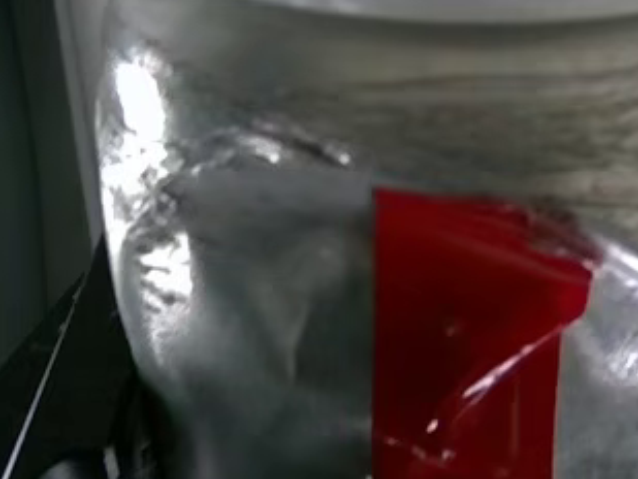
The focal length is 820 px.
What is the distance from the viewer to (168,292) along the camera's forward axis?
0.060m

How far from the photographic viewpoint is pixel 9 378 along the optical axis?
0.224 ft

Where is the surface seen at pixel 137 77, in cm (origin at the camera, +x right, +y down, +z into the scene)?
(-1.4, -1.2, 6.1)

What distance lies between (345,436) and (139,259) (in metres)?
0.020

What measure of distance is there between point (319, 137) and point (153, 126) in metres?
0.013

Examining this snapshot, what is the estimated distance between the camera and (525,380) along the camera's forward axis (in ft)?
0.189

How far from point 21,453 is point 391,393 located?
0.090ft

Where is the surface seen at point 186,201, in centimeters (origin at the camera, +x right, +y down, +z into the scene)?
(-0.9, -0.3, 5.8)

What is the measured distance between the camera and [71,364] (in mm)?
68

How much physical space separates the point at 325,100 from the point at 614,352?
2.6 cm

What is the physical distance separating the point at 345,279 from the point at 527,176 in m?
0.014

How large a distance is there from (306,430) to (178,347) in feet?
0.036

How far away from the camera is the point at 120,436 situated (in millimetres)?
63

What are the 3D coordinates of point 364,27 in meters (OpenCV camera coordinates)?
(0.003, -0.015, 0.055)

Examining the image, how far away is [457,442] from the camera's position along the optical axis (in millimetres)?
60

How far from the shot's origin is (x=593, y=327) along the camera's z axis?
5.6 centimetres

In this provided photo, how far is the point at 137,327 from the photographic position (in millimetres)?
64

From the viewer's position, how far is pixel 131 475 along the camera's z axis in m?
0.065
